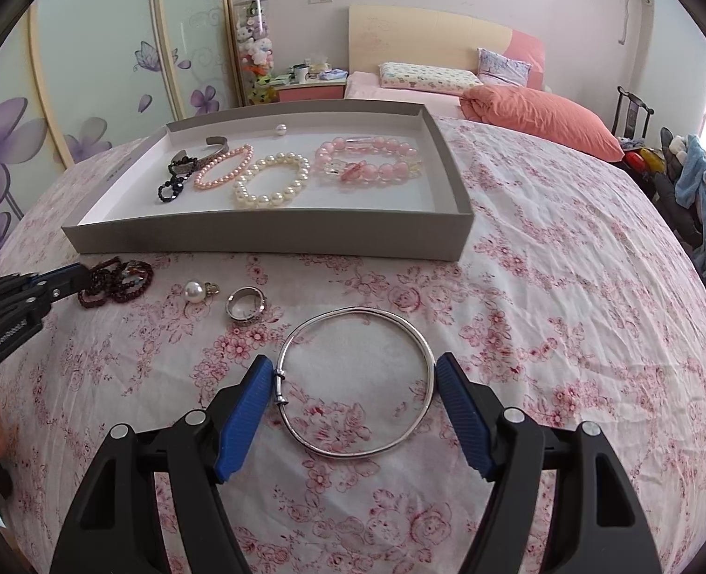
Query: Camera distance of point <218, 329>? Tell me briefly.
Result: 13.4 centimeters, roughly.
Query: What's the distance from my viewpoint to point <329, 328>? Tell me briefly.
Result: Approximately 13.5 centimeters.
Query: Which is farther from the spot the photo was taken from, point <536, 384> or point <533, 127>? Tell me briefly.
Result: Probably point <533, 127>.
Query: What is the depth value of point <386, 286>? Tell me briefly.
Result: Depth: 14.9 centimeters.
Query: Report the depth value at point <309, 450>. Tell me briefly.
Result: I'd estimate 9.9 centimeters.
Query: From this vantage point, how far off is point <224, 404>? Tell me briefly.
Result: Around 7.9 centimeters.
